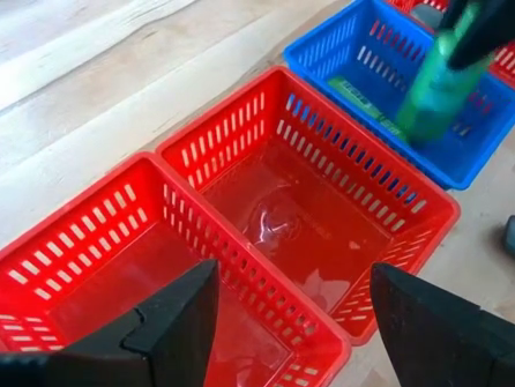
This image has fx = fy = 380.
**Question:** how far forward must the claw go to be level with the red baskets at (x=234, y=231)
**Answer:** Counting only the direction the gripper points, the red baskets at (x=234, y=231) are ahead of the jaw tips by 8.2 cm.

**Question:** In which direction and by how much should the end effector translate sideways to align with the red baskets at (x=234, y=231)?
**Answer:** In the left-right direction, the red baskets at (x=234, y=231) are displaced from the claw by 2.4 cm to the left.

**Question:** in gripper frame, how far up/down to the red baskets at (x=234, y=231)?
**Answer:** The up/down offset of the red baskets at (x=234, y=231) from the tool axis, in the tool frame, is 2.0 cm down.

